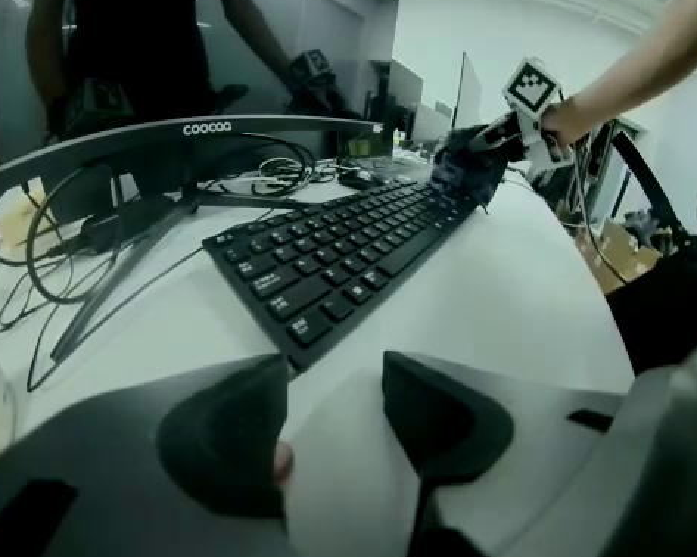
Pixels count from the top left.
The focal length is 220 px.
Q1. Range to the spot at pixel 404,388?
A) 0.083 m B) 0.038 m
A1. A)

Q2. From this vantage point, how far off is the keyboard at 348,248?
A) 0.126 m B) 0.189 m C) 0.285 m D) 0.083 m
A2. B)

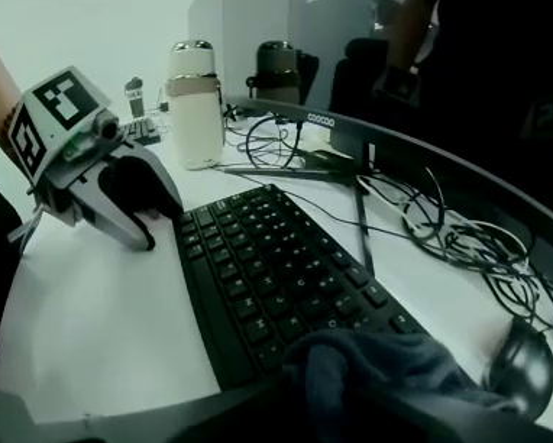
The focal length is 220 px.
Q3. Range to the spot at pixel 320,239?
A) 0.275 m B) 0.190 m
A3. B)

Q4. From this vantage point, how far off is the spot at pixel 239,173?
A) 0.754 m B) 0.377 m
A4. B)

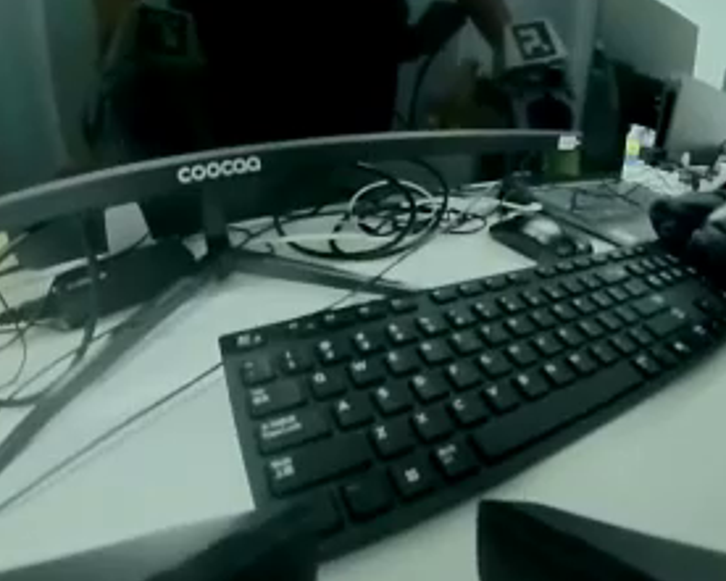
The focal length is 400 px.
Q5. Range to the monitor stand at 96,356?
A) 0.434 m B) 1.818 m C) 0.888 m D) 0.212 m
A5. D)

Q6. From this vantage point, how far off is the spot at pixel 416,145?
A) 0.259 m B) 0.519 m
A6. A)

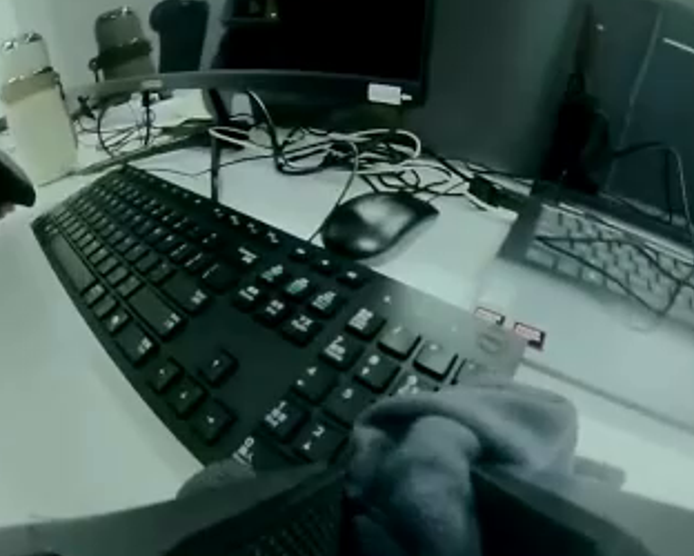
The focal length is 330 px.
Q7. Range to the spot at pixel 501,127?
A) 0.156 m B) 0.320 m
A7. B)

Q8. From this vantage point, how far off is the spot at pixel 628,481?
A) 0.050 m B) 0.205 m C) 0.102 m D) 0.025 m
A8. C)

